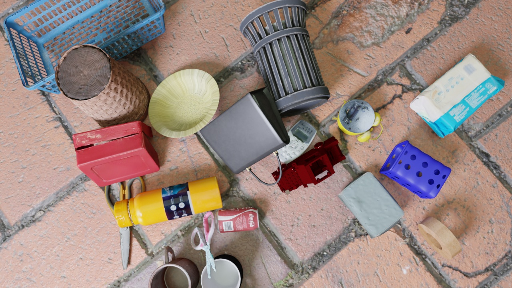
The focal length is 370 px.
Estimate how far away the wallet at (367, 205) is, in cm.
84.3
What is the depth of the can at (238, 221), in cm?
84.9
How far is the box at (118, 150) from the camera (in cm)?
84.4
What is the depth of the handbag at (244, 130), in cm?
82.9
